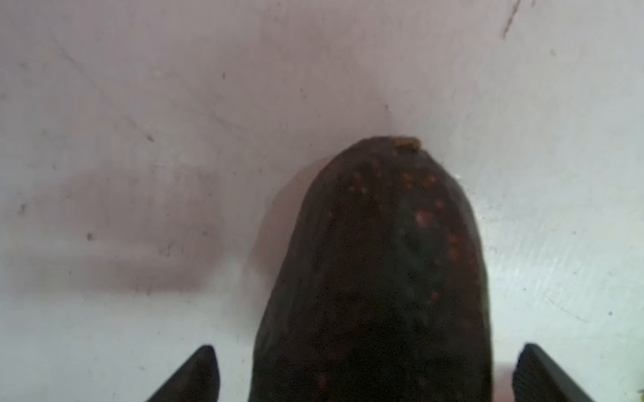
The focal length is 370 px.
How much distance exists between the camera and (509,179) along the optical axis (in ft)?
0.358

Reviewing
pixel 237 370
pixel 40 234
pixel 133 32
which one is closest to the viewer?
pixel 133 32

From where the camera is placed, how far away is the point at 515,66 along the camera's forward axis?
3.72 inches

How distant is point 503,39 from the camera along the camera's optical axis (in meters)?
0.091

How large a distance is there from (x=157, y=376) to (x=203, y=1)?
0.110 metres

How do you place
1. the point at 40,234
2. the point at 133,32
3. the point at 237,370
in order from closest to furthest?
the point at 133,32, the point at 40,234, the point at 237,370

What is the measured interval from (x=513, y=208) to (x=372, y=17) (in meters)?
0.071

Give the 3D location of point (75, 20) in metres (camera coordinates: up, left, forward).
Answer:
(0.039, 0.055, 0.087)

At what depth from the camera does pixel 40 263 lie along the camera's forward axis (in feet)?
0.373

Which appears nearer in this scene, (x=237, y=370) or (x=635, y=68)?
(x=635, y=68)

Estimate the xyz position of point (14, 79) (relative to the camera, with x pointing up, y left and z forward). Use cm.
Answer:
(2.7, 7.0, 9.2)

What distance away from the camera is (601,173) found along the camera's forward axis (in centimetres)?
11.0

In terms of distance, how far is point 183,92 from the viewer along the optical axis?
0.312ft

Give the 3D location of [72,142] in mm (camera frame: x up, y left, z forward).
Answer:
(14, 61, 99)

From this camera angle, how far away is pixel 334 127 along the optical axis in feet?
0.330

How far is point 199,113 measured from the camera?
98 mm

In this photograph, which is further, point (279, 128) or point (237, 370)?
point (237, 370)

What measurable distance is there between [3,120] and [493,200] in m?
0.131

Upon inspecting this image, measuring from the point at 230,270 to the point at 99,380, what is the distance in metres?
0.055

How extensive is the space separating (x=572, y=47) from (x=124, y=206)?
12.9 cm

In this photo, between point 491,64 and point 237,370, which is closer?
point 491,64

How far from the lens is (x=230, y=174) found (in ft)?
0.346

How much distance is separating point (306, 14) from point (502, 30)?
0.052 m
